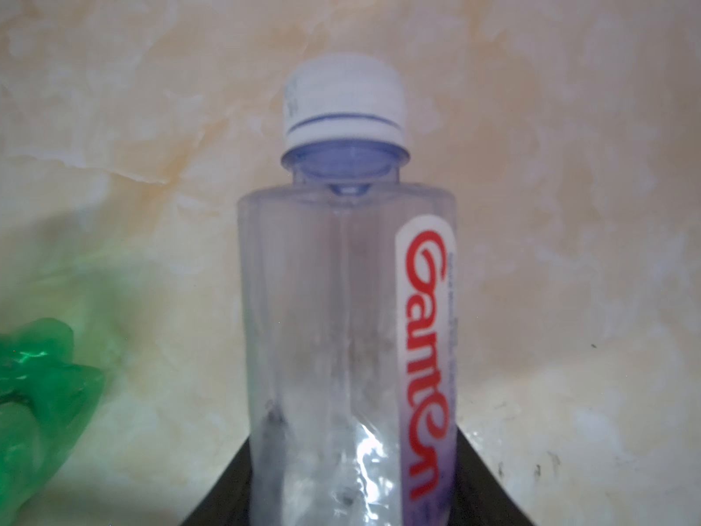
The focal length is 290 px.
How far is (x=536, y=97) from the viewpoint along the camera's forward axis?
11.9 centimetres

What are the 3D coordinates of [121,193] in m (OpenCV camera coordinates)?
(-0.099, -0.028, 0.127)

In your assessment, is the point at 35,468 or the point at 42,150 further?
the point at 42,150

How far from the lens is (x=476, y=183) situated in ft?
0.397

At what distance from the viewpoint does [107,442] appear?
131 mm

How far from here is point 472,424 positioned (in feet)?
0.407

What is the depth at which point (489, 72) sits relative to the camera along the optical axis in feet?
0.392

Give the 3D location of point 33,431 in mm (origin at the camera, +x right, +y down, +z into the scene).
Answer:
(-102, 51, 98)

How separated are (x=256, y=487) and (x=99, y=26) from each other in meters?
0.178

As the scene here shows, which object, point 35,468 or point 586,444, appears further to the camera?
point 586,444

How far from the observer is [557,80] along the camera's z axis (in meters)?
0.119

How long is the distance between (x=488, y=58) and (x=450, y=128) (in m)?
0.032

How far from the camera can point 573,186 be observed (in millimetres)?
120

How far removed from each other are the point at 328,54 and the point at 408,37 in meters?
0.034

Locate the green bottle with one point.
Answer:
(1, 387)

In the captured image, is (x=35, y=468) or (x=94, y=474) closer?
(x=35, y=468)

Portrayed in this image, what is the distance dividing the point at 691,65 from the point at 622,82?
28mm

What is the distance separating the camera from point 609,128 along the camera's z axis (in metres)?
0.118
